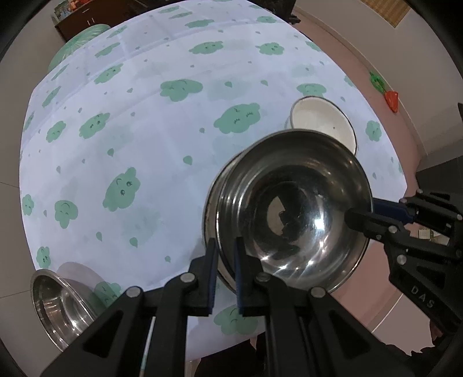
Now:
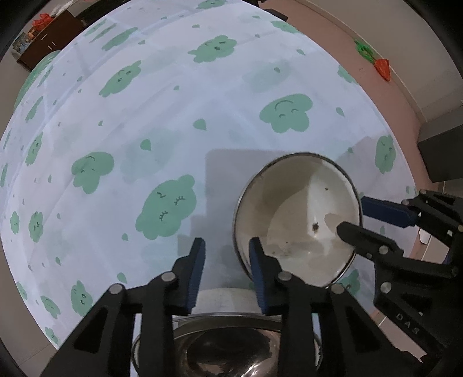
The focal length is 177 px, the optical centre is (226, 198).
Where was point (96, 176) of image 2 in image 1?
[185, 93]
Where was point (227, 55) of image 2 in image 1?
[278, 54]
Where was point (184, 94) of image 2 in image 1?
[254, 66]
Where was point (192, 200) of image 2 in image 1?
[257, 116]
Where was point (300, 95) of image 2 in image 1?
[320, 84]
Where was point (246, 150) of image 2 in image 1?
[289, 101]
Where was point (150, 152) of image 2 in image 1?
[231, 88]
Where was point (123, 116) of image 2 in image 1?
[211, 66]
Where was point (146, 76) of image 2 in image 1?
[227, 51]
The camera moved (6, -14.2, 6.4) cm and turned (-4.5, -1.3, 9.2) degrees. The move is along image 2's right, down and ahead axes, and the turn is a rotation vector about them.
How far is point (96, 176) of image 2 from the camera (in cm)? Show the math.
Same point in image 1: (185, 93)
Lens distortion: too large to triangulate
Estimated depth: about 15.6 cm
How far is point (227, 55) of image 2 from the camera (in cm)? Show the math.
Same point in image 1: (278, 54)
Lens distortion: too large to triangulate
Estimated depth: about 16.4 cm
